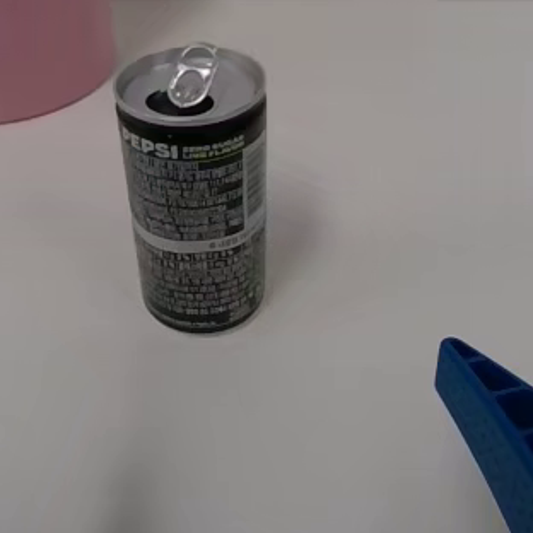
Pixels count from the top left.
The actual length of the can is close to 4.4 inches.
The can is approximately 1.9 inches in width.
